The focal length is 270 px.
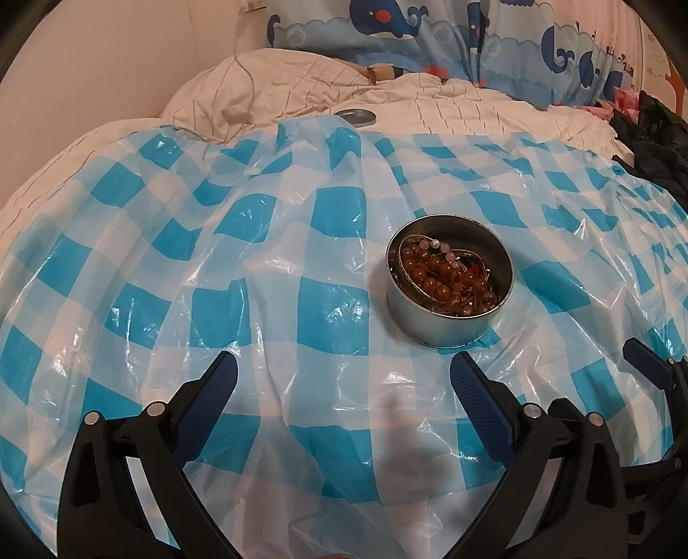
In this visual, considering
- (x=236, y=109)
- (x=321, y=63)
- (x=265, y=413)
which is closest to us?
(x=265, y=413)

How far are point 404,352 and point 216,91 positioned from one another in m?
0.681

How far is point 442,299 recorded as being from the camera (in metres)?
0.173

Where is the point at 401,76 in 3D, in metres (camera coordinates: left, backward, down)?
(-0.199, -0.673, -0.674)

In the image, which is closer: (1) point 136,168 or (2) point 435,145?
(1) point 136,168

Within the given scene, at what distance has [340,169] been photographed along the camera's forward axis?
28.2 cm

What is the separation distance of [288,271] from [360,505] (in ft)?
0.552

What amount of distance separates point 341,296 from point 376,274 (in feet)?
0.139

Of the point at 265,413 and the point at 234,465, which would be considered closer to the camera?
the point at 234,465

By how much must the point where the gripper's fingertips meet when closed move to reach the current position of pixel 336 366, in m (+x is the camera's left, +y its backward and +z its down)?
(0.003, -0.047, 0.025)

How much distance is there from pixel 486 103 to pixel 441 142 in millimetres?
356

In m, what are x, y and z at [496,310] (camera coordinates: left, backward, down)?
(-0.101, -0.152, 0.020)

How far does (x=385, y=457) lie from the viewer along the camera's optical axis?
0.452 ft

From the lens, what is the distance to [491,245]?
0.624ft

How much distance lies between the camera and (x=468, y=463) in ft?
0.412

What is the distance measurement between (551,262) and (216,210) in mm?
388

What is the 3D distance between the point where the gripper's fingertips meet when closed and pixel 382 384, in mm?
63

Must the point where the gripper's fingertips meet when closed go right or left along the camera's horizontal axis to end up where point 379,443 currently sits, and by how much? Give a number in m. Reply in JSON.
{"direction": "right", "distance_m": 0.024}

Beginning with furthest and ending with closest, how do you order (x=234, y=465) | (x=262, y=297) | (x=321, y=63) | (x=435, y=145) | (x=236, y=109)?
(x=321, y=63), (x=236, y=109), (x=435, y=145), (x=262, y=297), (x=234, y=465)

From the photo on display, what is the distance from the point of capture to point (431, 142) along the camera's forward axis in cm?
43.0

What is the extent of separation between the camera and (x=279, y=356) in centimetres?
16.8

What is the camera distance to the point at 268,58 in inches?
24.62

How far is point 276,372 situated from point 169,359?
0.100 metres

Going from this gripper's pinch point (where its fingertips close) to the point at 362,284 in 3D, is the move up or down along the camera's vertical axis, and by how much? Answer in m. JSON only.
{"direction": "up", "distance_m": 0.031}

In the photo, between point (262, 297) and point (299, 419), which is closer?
point (299, 419)

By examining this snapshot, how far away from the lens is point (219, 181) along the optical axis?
0.363 metres

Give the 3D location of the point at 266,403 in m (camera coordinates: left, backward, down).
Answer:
(0.054, -0.170, 0.088)
